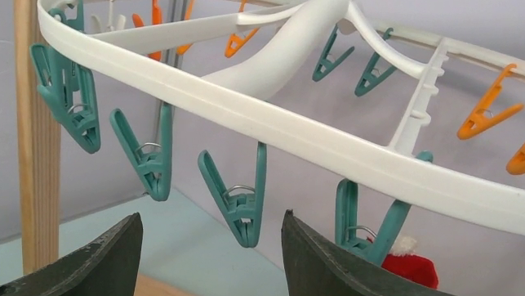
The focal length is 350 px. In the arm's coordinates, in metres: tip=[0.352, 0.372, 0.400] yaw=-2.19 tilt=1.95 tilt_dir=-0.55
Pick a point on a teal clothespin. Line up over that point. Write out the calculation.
Teal clothespin: pixel (238, 201)
Where the gripper would land: below the picture
Error right in the picture ≈ 0.015 m
Error up in the picture ≈ 0.029 m
Picture right, in the arm's axes = (cos(yaw), sin(yaw)) = (cos(-2.19), sin(-2.19)) = (-0.580, -0.814)
Picture up, in the arm's axes = (-sin(yaw), cos(yaw)) = (0.814, -0.580)
Move = error right × picture right + error up × picture up = 0.015 × (-0.580, -0.814) + 0.029 × (0.814, -0.580) = (0.015, -0.029) m
Goal = tip + move = (0.352, 0.372) + (0.015, -0.029) = (0.367, 0.343) m
Length of the move = √(0.015² + (-0.029)²) = 0.033 m
Lined up before moving (within 0.02 m)? 0.033 ≥ 0.02, so no
